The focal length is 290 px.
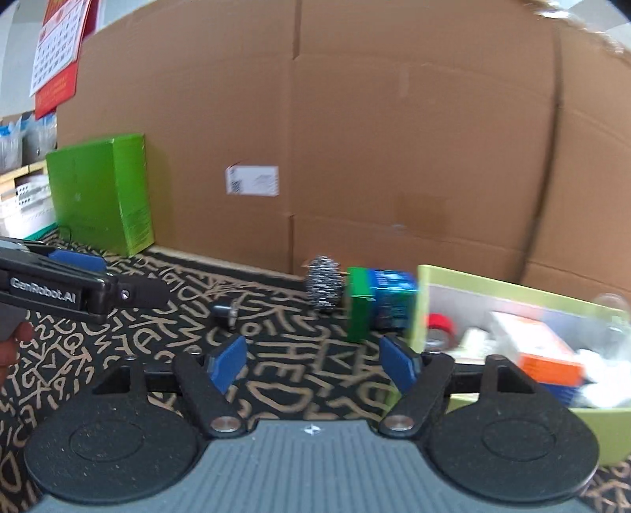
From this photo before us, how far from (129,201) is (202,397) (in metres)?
0.471

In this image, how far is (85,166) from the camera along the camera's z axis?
0.370m

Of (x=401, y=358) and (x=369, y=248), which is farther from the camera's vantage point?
(x=369, y=248)

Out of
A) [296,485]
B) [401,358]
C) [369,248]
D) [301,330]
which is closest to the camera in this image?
[296,485]

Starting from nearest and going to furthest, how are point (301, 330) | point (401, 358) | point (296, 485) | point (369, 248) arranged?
point (296, 485), point (401, 358), point (301, 330), point (369, 248)

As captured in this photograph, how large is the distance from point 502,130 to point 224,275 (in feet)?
1.397

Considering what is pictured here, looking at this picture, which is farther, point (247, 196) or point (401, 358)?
point (247, 196)

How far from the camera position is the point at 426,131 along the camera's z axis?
29.1 cm

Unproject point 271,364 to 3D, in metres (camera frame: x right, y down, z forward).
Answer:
(-0.045, 0.096, 0.280)

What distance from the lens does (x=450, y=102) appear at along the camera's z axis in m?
0.266

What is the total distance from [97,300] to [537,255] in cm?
45.0

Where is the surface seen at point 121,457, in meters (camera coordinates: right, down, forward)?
(-0.037, 0.036, 0.038)

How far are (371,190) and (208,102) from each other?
10.08 inches

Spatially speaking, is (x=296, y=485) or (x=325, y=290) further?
(x=325, y=290)

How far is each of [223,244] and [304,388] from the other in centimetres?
27.5

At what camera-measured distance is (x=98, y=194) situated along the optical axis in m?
0.389

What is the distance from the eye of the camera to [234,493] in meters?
0.037

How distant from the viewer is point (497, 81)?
23.4 cm

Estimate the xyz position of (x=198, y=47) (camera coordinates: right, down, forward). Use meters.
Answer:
(-0.166, -0.314, 0.302)

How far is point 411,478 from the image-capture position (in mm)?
40

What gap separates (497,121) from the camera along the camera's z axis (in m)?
0.257

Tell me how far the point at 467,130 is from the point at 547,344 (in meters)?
0.244

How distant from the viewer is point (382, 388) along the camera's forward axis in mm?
260
